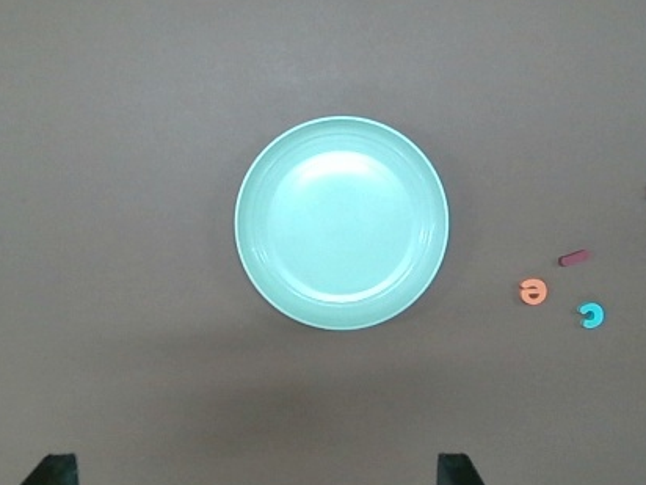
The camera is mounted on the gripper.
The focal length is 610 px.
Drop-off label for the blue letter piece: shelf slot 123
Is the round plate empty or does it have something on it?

The plate is empty.

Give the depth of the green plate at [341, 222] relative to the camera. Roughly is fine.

58 centimetres

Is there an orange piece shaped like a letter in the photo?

Yes, there is an orange letter-shaped piece on the right.

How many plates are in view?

Just one.

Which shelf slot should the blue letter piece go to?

Shelf slot 123.

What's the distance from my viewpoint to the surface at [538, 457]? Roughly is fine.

61 centimetres

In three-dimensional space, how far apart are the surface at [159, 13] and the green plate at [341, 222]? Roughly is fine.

26 centimetres

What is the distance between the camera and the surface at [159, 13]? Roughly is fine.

56 centimetres

